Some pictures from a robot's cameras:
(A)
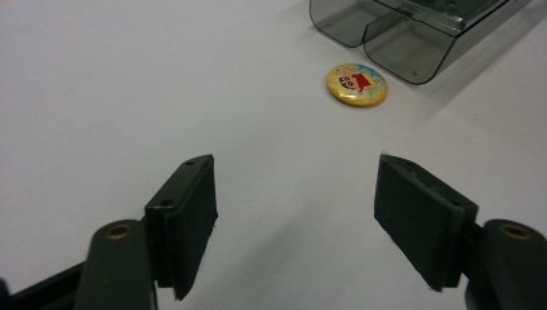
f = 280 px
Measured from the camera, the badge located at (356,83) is 20.1 cm away.
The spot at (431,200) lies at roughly 7.1 cm from the camera.
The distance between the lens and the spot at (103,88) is 21.0 cm.
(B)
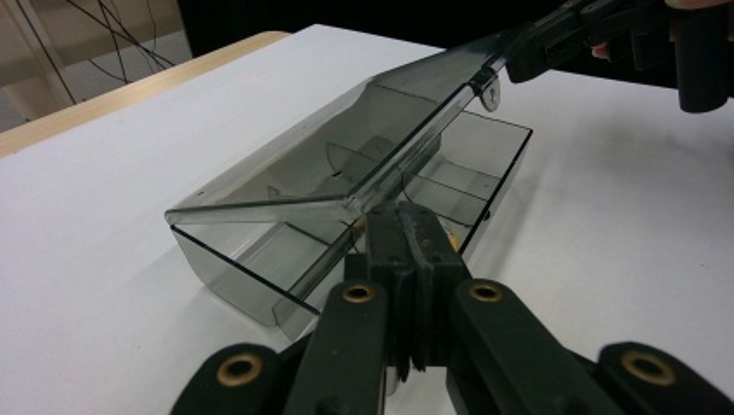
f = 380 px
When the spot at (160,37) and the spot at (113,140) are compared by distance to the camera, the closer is the spot at (113,140).
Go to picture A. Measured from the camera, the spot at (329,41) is 24.0 cm away.
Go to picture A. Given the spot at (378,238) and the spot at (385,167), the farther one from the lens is the spot at (378,238).
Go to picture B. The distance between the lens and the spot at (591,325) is 18.6 cm.
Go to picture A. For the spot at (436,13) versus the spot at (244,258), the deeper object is the spot at (436,13).
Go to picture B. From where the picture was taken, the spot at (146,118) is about 34.4 cm away.
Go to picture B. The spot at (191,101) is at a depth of 37.1 cm.
